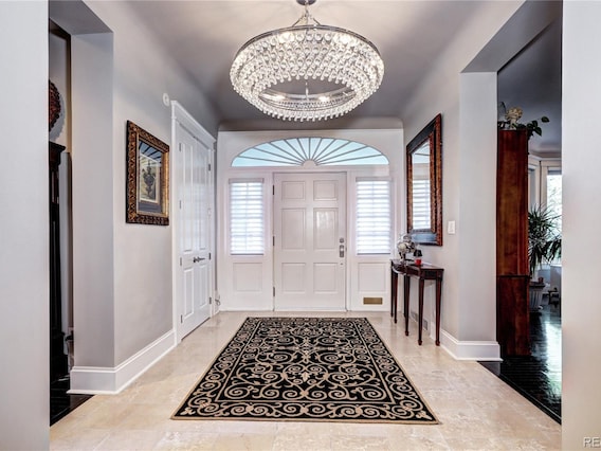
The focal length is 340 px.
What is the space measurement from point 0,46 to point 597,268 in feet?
5.83

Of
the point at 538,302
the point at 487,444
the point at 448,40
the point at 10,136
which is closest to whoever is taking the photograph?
the point at 10,136

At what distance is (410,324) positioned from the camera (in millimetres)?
4231

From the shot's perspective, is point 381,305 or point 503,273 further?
point 381,305

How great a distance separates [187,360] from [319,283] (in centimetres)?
244

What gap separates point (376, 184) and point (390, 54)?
210 centimetres

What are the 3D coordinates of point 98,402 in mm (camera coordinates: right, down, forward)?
(-1366, 1204, 2361)

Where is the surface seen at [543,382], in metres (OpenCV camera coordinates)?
(1.85, 1.20, 2.52)

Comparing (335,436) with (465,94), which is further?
(465,94)

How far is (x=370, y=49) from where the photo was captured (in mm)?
2300

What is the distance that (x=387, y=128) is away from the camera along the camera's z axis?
502 centimetres

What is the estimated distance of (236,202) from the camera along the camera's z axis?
5.16m

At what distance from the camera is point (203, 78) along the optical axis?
3.76 m

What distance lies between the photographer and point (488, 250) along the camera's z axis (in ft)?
9.92

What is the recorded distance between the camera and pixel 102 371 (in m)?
2.52

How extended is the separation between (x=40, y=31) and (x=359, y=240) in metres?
4.45

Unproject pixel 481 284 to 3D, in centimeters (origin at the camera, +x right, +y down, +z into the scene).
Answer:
(165, 53, 302)

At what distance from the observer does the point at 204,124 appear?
4.40 metres

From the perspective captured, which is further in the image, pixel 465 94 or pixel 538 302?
pixel 538 302

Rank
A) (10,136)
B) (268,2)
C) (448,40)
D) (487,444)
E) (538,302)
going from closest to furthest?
(10,136) → (487,444) → (268,2) → (448,40) → (538,302)

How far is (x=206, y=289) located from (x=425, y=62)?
370cm

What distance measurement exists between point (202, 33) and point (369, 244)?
342cm

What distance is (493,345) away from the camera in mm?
3009
